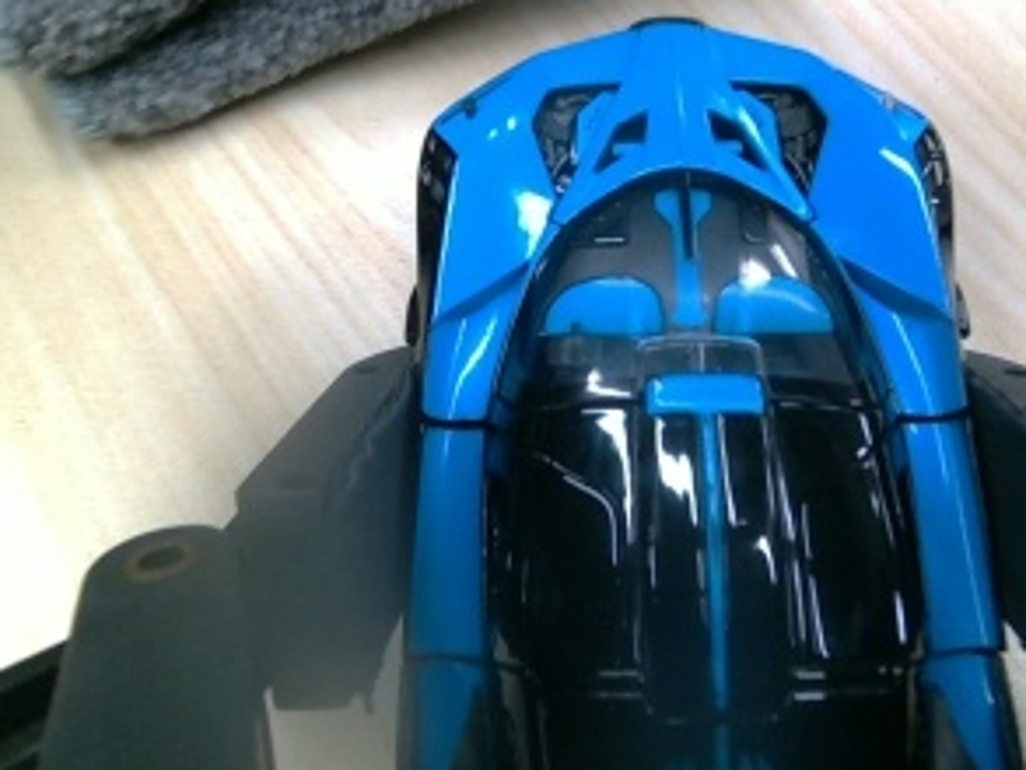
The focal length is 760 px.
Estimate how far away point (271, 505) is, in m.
0.063
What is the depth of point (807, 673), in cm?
6.6
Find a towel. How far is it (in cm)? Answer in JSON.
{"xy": [162, 22], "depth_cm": 11.8}
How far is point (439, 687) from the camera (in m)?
0.068
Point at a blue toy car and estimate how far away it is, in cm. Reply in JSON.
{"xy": [702, 600], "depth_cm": 6.6}
